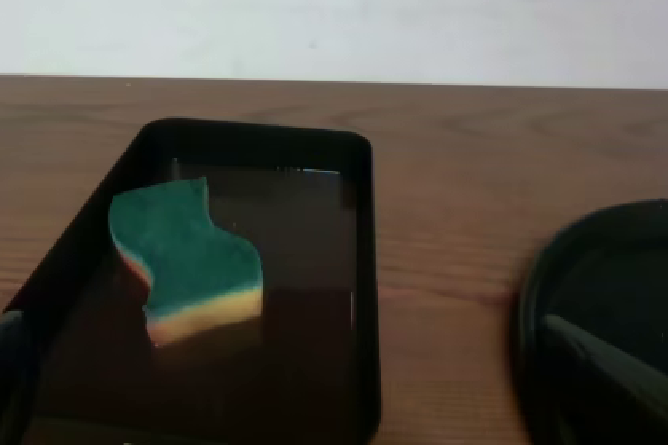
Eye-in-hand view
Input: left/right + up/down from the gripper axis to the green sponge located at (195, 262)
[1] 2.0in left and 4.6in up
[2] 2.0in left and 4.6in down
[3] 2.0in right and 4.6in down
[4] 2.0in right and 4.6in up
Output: 2
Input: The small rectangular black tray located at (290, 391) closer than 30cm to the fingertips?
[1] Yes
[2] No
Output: 1
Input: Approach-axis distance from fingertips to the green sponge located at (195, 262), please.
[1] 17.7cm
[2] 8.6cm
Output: 1
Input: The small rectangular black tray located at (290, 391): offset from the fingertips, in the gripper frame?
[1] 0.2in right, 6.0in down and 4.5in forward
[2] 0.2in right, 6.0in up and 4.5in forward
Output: 1
